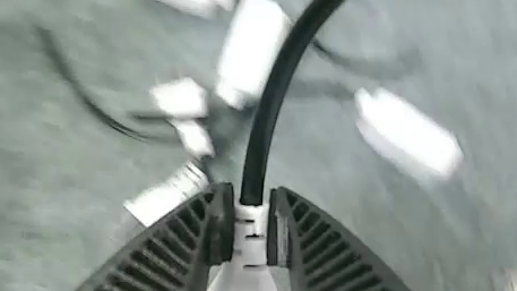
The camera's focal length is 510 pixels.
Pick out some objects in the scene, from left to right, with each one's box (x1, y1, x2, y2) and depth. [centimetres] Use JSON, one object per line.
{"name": "white paper tag", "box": [124, 162, 209, 228], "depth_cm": 25.2}
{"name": "white plastic adapter", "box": [150, 78, 208, 118], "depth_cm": 26.0}
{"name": "white plastic adapter", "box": [355, 88, 463, 183], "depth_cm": 27.0}

